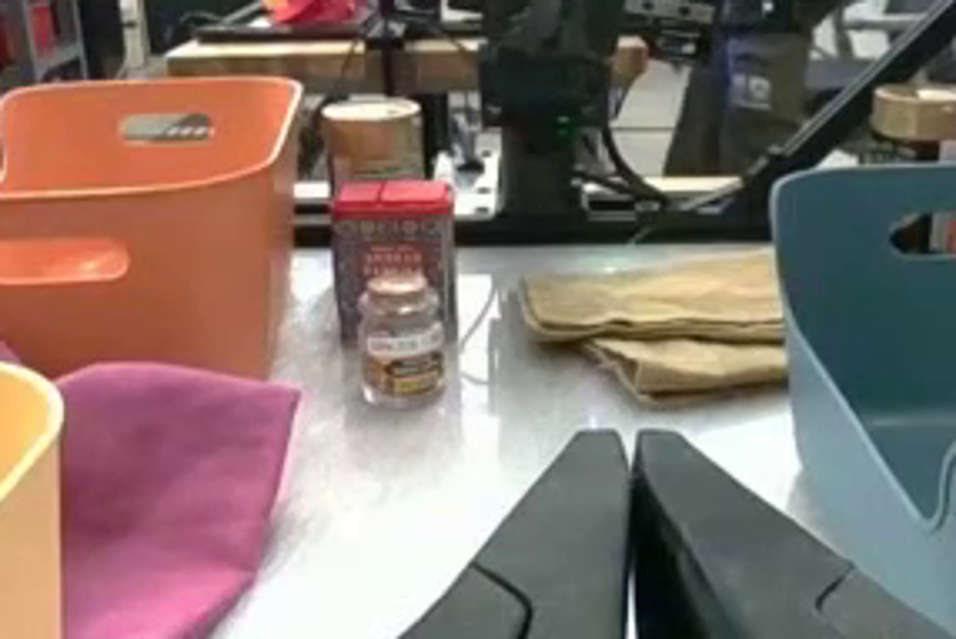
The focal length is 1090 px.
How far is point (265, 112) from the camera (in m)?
0.691
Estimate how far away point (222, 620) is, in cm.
37.7
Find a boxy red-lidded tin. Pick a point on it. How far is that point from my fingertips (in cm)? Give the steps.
Where the fingertips would meet: pixel (635, 487), depth ≈ 11.0 cm
Boxy red-lidded tin: pixel (389, 215), depth ≈ 50.9 cm
Ahead = object depth - fingertip depth = 50.9 - 11.0 = 39.9 cm
Right of the fingertips ≈ -7.8 cm
Down from the fingertips ≈ -5.7 cm
Straight-line distance = √(ahead² + right² + down²) = √(39.9² + (-7.8)² + (-5.7)²) = 41.1 cm
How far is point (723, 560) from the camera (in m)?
0.077
